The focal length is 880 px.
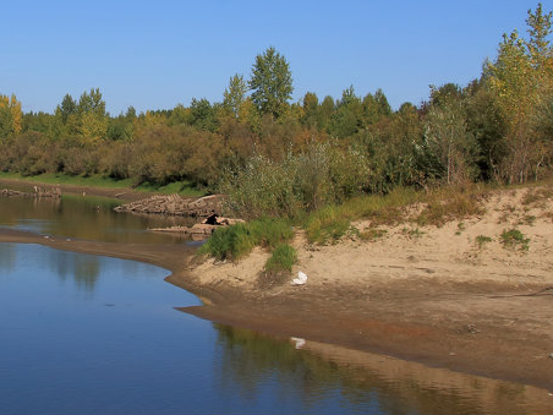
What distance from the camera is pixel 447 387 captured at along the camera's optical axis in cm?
1980

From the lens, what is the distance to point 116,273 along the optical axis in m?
36.1

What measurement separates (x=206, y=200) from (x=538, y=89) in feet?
124

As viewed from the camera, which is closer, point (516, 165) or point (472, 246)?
point (472, 246)

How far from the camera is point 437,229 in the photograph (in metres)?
28.9

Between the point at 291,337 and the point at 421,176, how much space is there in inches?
550

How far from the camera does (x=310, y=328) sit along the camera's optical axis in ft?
83.5

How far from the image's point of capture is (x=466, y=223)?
2867 centimetres

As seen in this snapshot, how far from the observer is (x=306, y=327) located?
83.9 feet

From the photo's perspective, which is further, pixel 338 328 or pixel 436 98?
pixel 436 98

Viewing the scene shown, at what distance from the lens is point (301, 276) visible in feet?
93.8

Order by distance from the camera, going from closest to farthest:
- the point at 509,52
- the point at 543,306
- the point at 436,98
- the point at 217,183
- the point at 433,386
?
the point at 433,386
the point at 543,306
the point at 509,52
the point at 436,98
the point at 217,183

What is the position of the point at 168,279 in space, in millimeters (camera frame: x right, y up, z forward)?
(-4306, -2858, 34864)

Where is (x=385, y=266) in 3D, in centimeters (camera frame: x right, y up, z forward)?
(315, -172, 2779)

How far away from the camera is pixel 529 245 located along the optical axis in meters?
26.9

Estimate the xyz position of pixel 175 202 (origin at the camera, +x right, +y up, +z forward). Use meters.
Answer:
(-8.58, 0.39, 74.47)

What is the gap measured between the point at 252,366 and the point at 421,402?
435cm

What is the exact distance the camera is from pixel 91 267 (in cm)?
3757

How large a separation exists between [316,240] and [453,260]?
4.82m

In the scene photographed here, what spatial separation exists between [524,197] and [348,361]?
9.84m

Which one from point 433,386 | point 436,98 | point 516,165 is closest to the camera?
point 433,386

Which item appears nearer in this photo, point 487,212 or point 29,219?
point 487,212

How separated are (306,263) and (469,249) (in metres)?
4.98
